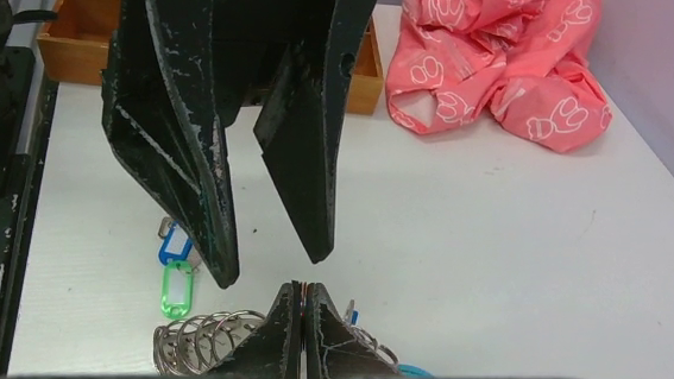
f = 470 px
With the gripper camera view in mind, would the glossy green plastic tag be wider than 60 mm?
No.

Seen from the wrist camera, is moving the glossy green plastic tag toward the pink bag seen at <497, 35> a move to the right or to the left?
right

To get the pink bag seen at <497, 35> to the glossy green plastic tag, which way does it have to go in the frame: down or up?
down

Looking at the glossy green plastic tag, would the pink bag seen at <497, 35> have to come closer to the camera or go farther from it to end up there?
closer

